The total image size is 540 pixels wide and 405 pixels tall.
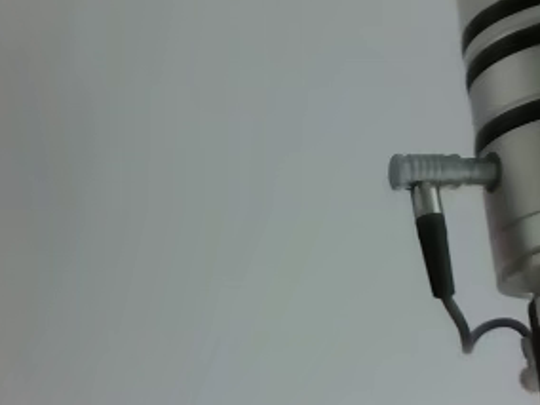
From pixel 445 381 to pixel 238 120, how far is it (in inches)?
9.33

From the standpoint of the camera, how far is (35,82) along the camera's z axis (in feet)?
1.988

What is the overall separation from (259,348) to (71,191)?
159 mm

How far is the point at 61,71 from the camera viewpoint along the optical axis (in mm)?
608

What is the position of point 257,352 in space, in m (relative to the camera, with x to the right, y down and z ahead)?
(-0.008, 0.093, 0.707)

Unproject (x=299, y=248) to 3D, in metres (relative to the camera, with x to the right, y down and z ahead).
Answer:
(0.018, 0.027, 0.688)

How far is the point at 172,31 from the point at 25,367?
21.3cm

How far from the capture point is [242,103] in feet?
2.111

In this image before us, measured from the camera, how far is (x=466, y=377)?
2.486ft

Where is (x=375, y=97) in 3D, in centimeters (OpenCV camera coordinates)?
(6.0, -5.9, 66.4)

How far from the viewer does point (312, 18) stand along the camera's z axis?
25.07 inches

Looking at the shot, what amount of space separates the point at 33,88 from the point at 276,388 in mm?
247

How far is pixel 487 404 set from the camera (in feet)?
2.529

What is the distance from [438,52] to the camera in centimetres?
66.3

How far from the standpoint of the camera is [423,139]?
681mm

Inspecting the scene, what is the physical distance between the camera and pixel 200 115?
63.9cm

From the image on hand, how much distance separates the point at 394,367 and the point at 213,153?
7.76 inches
